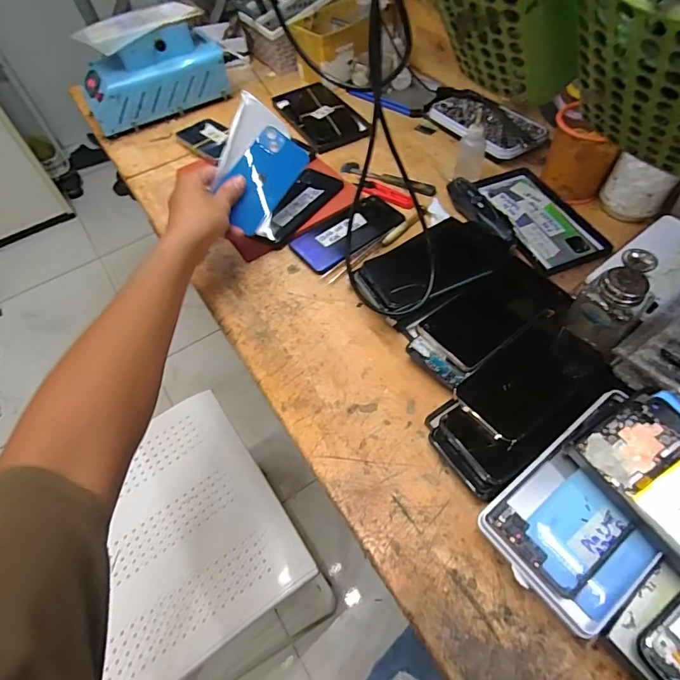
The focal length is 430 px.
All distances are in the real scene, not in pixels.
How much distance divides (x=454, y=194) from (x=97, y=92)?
2.036 ft

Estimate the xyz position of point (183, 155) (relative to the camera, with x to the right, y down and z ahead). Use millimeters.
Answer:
(-258, -304, 706)

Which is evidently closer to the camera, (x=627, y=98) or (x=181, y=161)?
(x=627, y=98)

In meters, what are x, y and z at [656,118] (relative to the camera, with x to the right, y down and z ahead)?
(0.155, -0.108, 0.210)

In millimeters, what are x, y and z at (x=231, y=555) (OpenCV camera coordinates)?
(-158, 314, 625)

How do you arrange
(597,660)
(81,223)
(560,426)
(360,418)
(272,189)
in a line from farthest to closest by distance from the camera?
1. (81,223)
2. (272,189)
3. (360,418)
4. (560,426)
5. (597,660)

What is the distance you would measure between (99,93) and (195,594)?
2.584 feet

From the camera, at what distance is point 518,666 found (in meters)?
0.311

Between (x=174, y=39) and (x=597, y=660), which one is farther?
(x=174, y=39)

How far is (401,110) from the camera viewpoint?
28.22 inches

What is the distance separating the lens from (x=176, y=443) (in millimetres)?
723

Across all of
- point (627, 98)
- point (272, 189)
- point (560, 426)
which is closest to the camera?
point (627, 98)

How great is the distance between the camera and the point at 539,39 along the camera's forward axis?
0.237m

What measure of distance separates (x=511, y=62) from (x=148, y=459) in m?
0.719

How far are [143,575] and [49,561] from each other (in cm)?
44.9

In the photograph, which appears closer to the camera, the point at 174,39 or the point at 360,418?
the point at 360,418

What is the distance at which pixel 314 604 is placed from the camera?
0.930 metres

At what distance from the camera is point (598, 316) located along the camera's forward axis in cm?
40.0

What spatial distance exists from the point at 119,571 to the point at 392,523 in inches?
19.01

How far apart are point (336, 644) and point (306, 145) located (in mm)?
971

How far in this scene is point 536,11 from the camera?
0.221 metres

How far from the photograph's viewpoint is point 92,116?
2.451ft

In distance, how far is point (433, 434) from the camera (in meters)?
0.394
